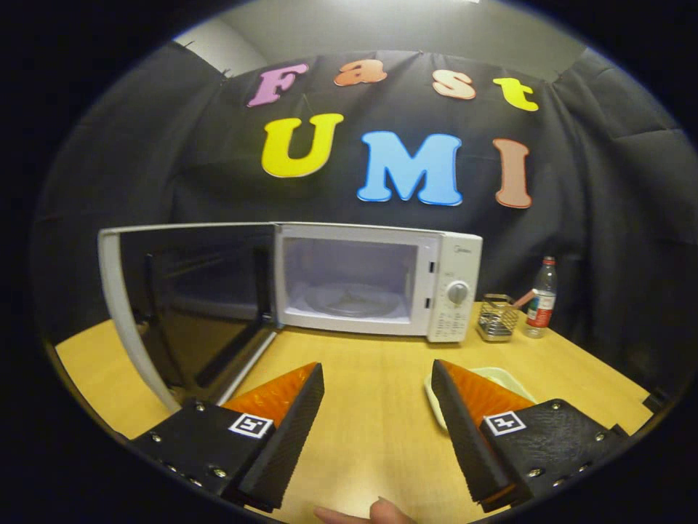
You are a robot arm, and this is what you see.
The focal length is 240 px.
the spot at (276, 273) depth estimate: 17.4 inches
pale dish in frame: yes
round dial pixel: (457, 292)
